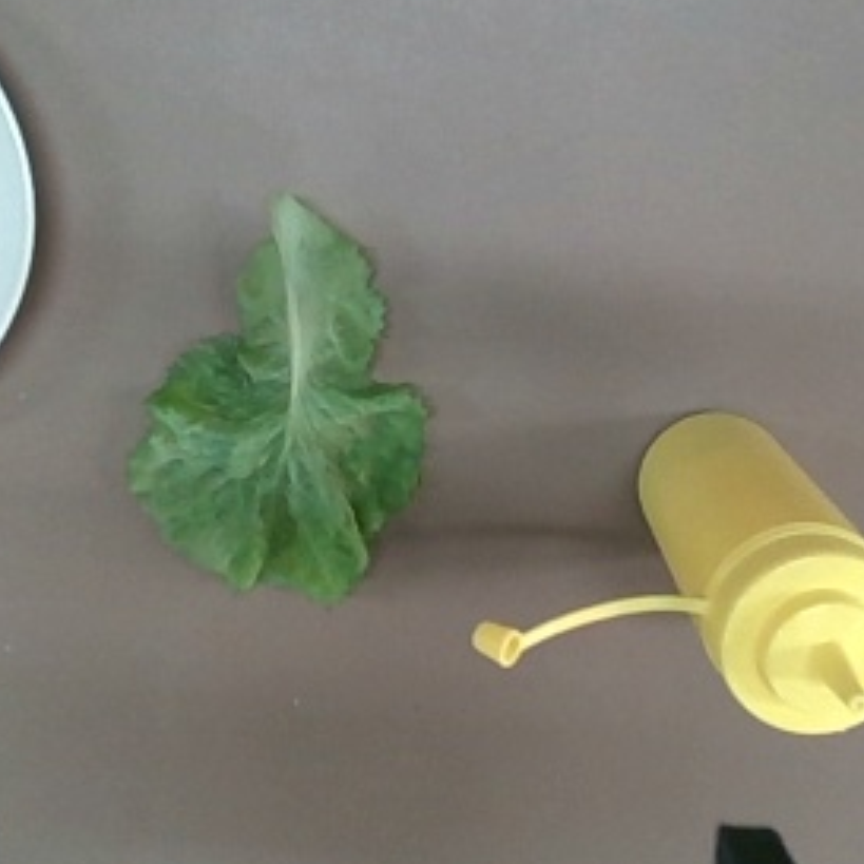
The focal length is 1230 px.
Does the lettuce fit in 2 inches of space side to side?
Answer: no
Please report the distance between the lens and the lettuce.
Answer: about 20.1 inches
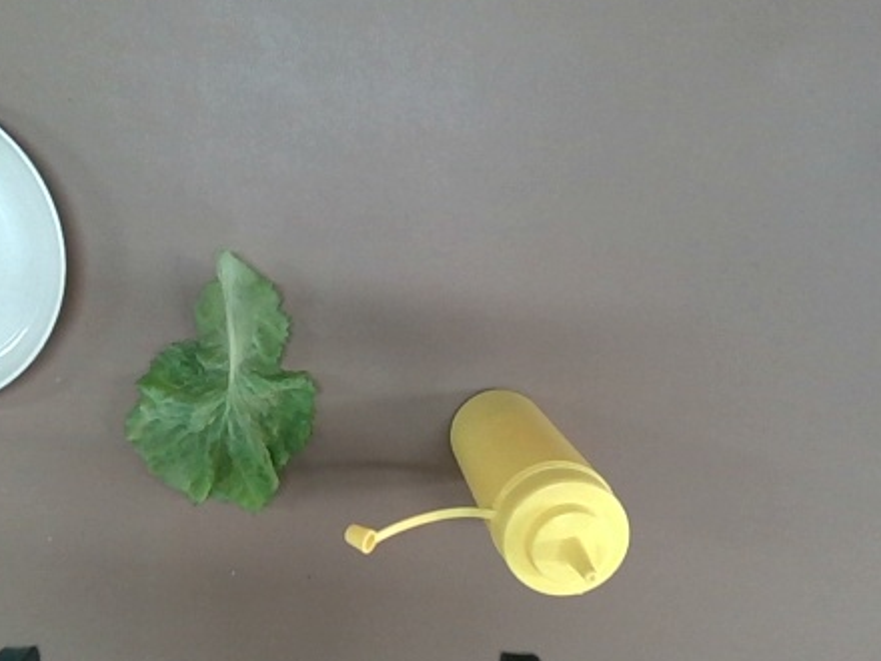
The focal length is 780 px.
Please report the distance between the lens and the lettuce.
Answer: about 19.9 inches
